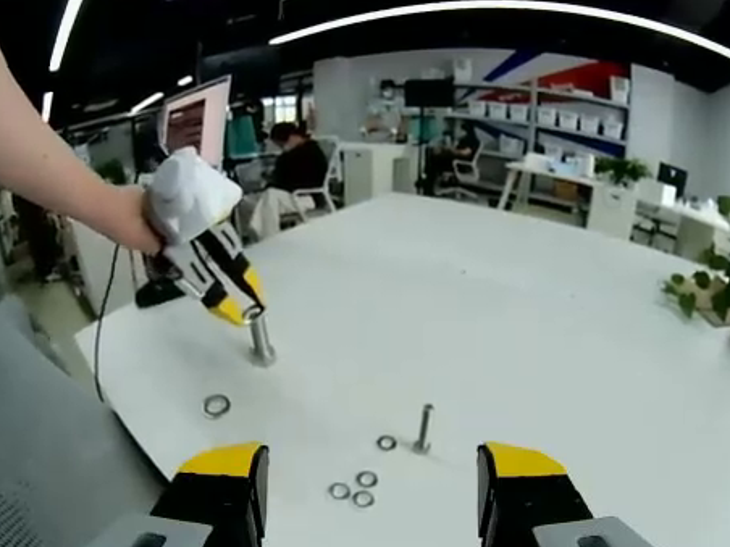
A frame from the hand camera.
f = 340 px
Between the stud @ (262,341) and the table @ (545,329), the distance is 40.7 cm.
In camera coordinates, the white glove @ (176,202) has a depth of 24.7 cm.
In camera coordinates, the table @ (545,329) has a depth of 46.6 cm.
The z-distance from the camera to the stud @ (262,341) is 39.9 cm.
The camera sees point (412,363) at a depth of 41.0 cm.
